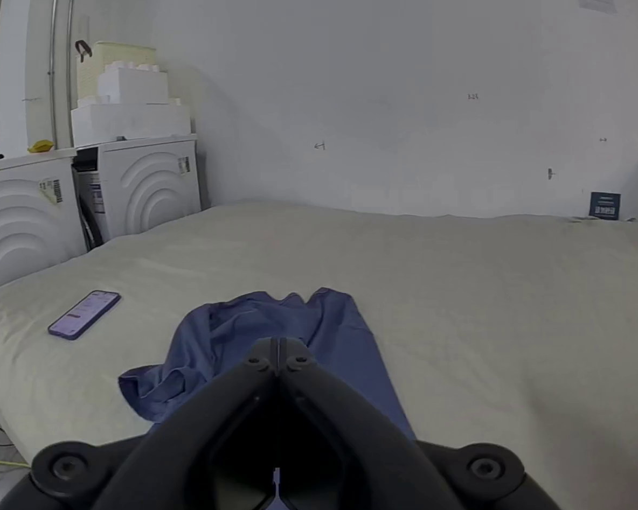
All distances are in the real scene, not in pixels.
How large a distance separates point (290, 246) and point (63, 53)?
183.9 cm

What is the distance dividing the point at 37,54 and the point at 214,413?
2.090 metres

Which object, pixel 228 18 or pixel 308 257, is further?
pixel 228 18

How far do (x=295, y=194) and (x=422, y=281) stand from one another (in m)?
0.876

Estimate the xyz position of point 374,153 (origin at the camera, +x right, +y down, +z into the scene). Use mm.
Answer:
(234, -407, 1195)

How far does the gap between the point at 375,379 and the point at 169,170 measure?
1.178 m

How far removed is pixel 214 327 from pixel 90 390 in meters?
0.211

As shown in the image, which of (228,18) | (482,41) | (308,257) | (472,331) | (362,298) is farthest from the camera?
(228,18)

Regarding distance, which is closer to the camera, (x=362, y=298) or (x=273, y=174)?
(x=362, y=298)

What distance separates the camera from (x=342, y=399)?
78 millimetres

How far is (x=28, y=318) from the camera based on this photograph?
421 millimetres

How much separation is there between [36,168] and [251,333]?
32.02 inches

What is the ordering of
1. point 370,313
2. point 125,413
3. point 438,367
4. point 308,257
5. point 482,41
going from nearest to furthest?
point 125,413 < point 438,367 < point 370,313 < point 308,257 < point 482,41

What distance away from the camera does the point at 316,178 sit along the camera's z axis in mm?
1315

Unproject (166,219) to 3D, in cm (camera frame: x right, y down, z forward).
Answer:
(-64.8, -14.0, 118.9)

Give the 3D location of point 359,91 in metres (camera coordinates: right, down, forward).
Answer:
(0.180, -0.656, 1.116)

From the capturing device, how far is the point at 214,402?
2.90 inches

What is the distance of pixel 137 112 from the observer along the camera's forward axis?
3.228 feet

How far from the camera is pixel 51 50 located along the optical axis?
1.003m

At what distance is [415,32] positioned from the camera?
0.951 metres

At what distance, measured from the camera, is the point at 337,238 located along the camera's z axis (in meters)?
0.897

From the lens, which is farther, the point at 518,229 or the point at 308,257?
the point at 518,229

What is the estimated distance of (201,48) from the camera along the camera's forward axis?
4.048ft
